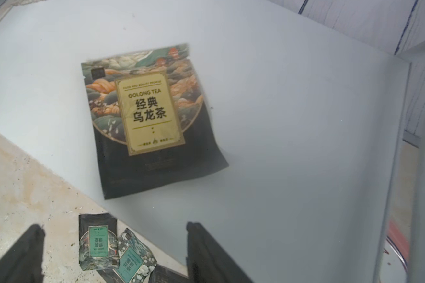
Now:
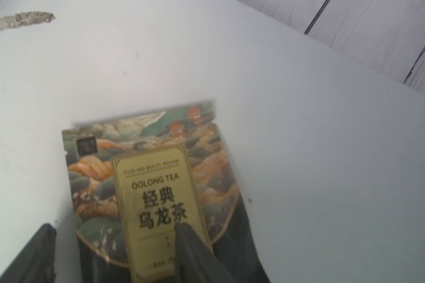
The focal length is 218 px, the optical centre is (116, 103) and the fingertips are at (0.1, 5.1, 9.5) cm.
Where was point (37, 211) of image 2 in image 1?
[66, 113]
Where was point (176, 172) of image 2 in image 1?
[159, 88]
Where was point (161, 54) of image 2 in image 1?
[152, 15]
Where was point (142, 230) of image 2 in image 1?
[135, 122]
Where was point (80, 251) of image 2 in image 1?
[95, 134]
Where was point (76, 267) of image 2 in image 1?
[93, 144]
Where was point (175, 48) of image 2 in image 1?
[162, 10]
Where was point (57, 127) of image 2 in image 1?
[77, 62]
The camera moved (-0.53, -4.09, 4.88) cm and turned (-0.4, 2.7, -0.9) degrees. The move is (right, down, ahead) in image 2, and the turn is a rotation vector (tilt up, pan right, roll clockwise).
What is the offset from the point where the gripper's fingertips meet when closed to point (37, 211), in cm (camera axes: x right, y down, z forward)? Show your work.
Same point in image 1: (66, 113)
Lens distortion: small
Without the rotation = (66, 113) rotated by (0.4, -2.7, 0.9) degrees = (55, 111)
Parallax in y = 111 - 211 = -100 px
Pixels from centre = 111 - 103 = 8 px
Depth = (focal length * move down - pixels from centre * move ahead) / parallax = (218 * (-4.09) - 8 * 4.88) / (-100) = (-891.62 - 39.04) / (-100) = -930.66 / (-100) = 9.3 cm
Right of the camera ≈ -3.4 cm
Down from the camera ≈ 4.3 cm
From the fingertips = (right, down, depth) - fingertips = (-3.4, 4.3, 9.3) - (0.1, 5.1, 9.5) = (-3.5, -0.8, -0.2) cm
Is that point where the fingertips would close? maybe
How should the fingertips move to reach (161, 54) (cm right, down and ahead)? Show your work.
Same point in image 1: (152, 15)
Lens distortion: small, but non-square pixels can throw off triangulation
Depth ≈ 13.1 cm
Right of the camera ≈ 2.7 cm
Down from the camera ≈ -2.7 cm
From the fingertips = (right, down, depth) - fingertips = (2.7, -2.7, 13.1) - (0.1, 5.1, 9.5) = (2.6, -7.8, 3.6) cm
Is that point where the fingertips would close? no
